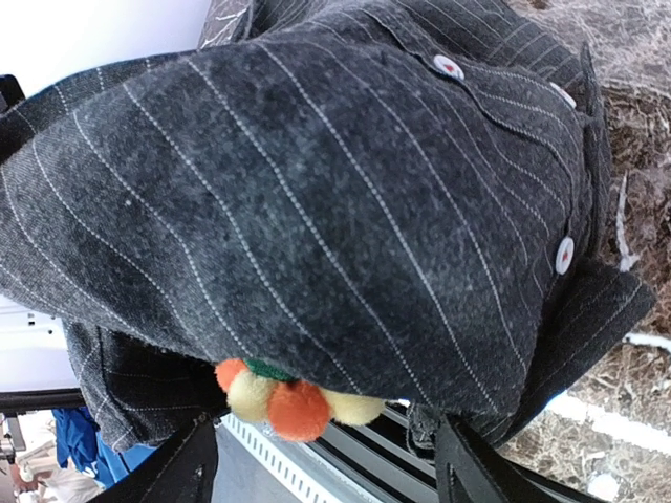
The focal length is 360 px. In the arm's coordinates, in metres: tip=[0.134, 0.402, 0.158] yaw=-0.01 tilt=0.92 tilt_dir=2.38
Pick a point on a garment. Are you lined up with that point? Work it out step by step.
Garment: pixel (343, 212)
Where the gripper would land if lowered vertically: (490, 359)
Error right in the picture ≈ 0.029 m, ignoring height (the point only appears left of the landing spot because of the viewpoint)
Error up in the picture ≈ 0.054 m
Picture right, in the arm's axes = (cos(yaw), sin(yaw)) = (cos(-0.01), sin(-0.01)) = (1.000, -0.010)
Picture up, in the arm's axes = (-sin(yaw), cos(yaw)) = (0.010, 1.000)
Move = error right * picture right + error up * picture up = 0.029 * (1.000, -0.010) + 0.054 * (0.010, 1.000) = (0.030, 0.054) m
Target = tip + move = (0.134, 0.402) + (0.030, 0.054) = (0.164, 0.456) m
Distance to move = sqrt(0.030^2 + 0.054^2) = 0.062 m
Lined up (within 0.02 m)? 0.062 >= 0.02, so no
